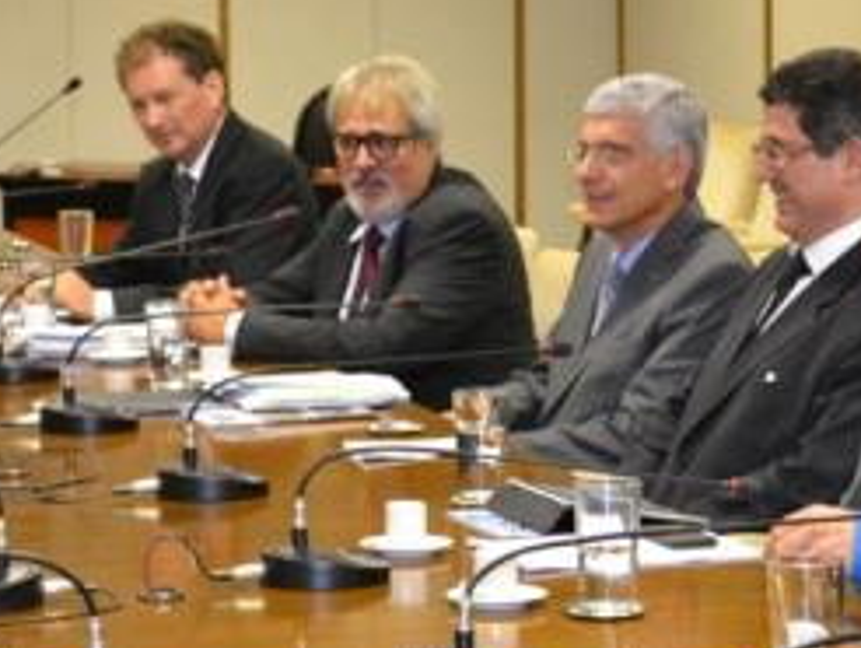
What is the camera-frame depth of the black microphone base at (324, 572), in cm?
389.1
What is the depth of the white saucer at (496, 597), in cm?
376.2
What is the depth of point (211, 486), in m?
4.61
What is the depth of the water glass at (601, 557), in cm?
370.5
